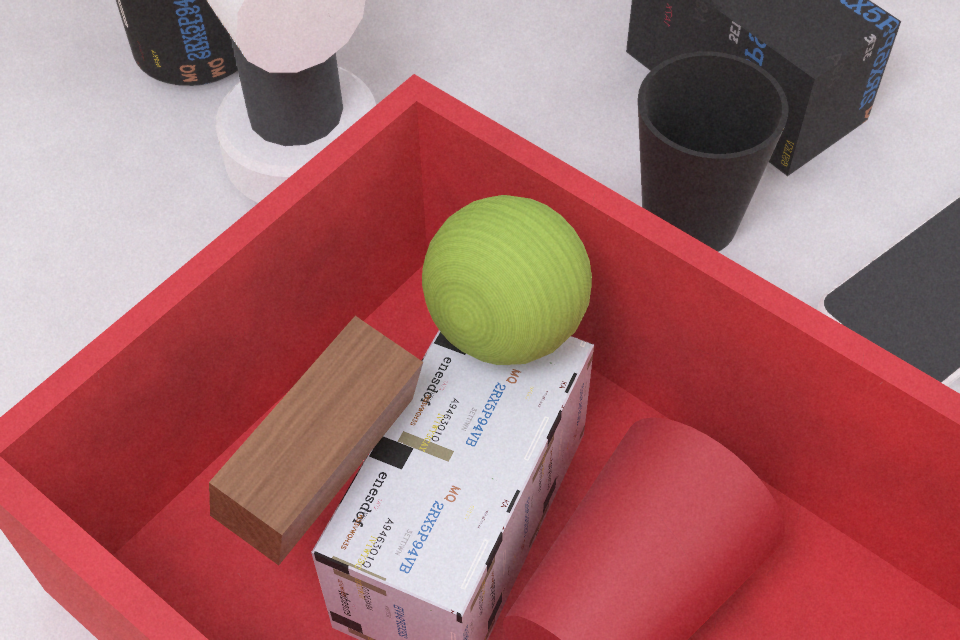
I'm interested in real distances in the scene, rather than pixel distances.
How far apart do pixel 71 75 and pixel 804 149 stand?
43.0 centimetres

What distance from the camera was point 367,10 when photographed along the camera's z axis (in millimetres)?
784

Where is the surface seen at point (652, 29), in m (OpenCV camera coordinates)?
(0.099, -0.167, 0.726)

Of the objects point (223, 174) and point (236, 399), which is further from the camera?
point (223, 174)

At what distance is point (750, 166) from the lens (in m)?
0.603

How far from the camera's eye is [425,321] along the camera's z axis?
2.110ft

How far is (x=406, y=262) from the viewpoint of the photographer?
2.124 ft

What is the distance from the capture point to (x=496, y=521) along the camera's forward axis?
49.2 cm

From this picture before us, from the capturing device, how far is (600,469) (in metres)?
0.593

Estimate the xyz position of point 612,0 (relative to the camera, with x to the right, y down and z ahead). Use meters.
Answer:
(0.083, -0.199, 0.788)

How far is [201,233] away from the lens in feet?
2.238

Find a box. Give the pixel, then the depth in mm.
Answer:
[789, 44], 654 mm

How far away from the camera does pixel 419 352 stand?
0.632m

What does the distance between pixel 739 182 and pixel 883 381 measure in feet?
0.527

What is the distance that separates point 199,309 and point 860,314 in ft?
1.078

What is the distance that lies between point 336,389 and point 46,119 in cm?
34.9

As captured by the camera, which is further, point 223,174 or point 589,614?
point 223,174
